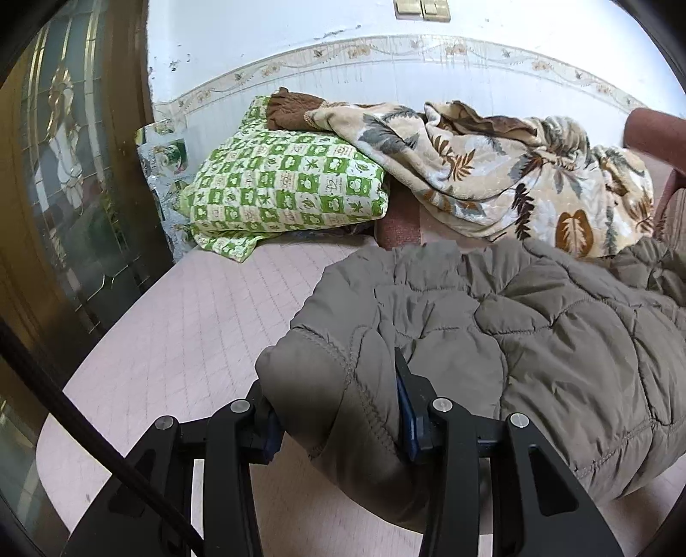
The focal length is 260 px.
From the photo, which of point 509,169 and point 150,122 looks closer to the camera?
point 509,169

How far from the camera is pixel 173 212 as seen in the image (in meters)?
0.764

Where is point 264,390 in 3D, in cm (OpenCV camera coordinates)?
(-2.5, 3.4, 7.9)

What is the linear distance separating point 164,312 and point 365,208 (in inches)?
17.41

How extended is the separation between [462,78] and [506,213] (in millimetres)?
482

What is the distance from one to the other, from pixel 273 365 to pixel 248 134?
71.0 centimetres

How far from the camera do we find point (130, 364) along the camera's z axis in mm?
320

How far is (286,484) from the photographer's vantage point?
18.8 cm

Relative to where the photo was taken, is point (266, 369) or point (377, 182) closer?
point (266, 369)

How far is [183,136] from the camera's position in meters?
0.705

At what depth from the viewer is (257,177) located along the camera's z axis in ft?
1.639

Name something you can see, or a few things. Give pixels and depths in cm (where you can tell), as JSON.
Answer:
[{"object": "dark cable", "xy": [86, 433]}, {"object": "pink quilted mattress", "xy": [206, 325], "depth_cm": 40.0}, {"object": "olive quilted jacket", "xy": [535, 338]}]

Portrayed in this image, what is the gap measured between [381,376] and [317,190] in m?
0.438

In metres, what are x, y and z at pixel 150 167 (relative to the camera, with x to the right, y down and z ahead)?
(-0.651, -0.403, 0.659)

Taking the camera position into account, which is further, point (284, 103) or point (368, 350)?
point (284, 103)

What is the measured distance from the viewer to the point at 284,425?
80 millimetres

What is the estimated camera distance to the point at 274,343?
0.356m

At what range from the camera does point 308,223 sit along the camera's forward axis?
0.531m
